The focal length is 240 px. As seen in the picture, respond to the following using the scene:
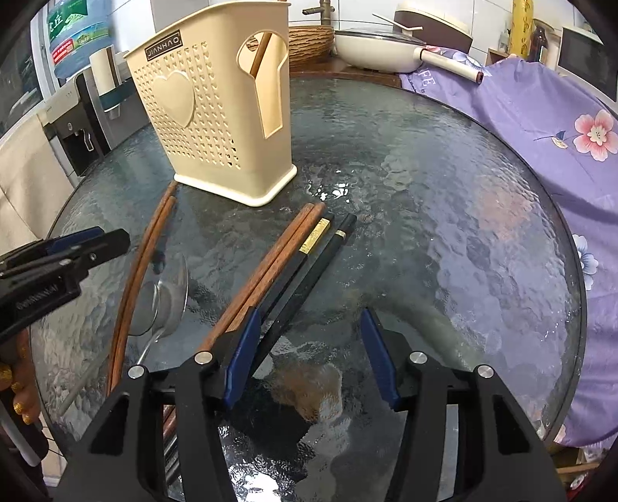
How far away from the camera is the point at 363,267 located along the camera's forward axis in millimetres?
155

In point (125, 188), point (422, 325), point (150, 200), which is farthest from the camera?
point (125, 188)

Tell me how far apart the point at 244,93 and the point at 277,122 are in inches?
1.87

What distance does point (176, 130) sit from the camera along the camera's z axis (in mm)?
166

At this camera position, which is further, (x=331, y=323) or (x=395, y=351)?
(x=331, y=323)

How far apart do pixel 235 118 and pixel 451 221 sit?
18.2cm

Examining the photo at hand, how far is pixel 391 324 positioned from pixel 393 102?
1.312ft

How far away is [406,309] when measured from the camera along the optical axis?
13.5 centimetres

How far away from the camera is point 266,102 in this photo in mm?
144

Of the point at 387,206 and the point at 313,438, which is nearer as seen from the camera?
the point at 313,438

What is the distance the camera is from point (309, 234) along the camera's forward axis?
0.167 meters

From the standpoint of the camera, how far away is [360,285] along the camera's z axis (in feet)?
0.483

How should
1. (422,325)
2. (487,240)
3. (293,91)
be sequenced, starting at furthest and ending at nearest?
(293,91) > (487,240) > (422,325)

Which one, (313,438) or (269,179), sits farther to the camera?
(269,179)

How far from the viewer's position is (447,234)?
0.550 feet

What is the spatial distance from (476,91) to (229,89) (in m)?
0.634

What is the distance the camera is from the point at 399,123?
0.295 meters

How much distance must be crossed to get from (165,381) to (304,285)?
9.8cm

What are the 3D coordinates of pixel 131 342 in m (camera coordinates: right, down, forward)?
(-0.124, 0.064, 0.125)

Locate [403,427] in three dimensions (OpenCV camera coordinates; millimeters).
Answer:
(49, 92, 93)

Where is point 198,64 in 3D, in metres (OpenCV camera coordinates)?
(-0.068, -0.114, 0.102)

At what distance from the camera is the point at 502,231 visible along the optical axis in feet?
0.547

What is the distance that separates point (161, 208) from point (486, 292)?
27.9cm
